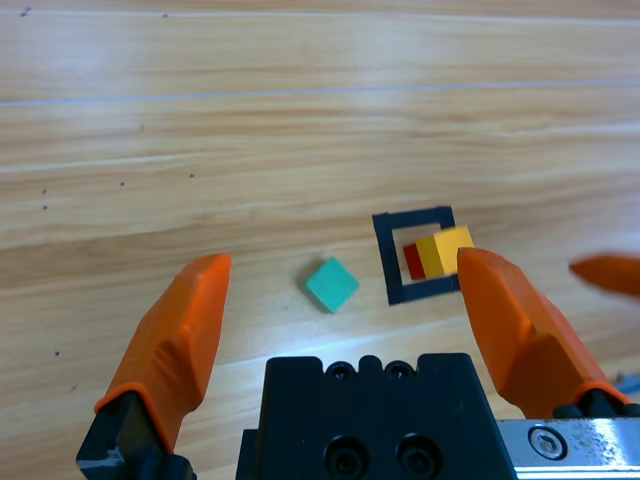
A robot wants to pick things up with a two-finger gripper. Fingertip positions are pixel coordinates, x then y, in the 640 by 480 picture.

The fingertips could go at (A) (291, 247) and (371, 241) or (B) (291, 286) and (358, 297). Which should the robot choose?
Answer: B

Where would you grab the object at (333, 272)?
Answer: [[312, 328], [341, 248]]

